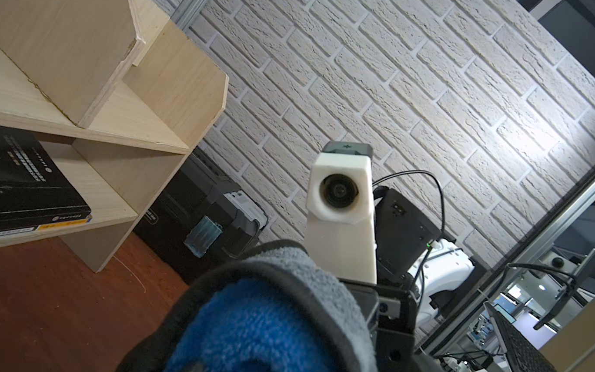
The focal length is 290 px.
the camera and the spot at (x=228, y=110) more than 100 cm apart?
No.

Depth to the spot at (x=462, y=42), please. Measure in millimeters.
Roughly 687 mm.

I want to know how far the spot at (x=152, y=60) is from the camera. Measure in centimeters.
Roughly 48.1 cm.

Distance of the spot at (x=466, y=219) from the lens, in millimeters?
Roughly 697 mm.

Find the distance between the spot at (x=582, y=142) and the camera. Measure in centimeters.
Roughly 64.0 cm.

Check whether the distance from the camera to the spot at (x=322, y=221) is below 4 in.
No.

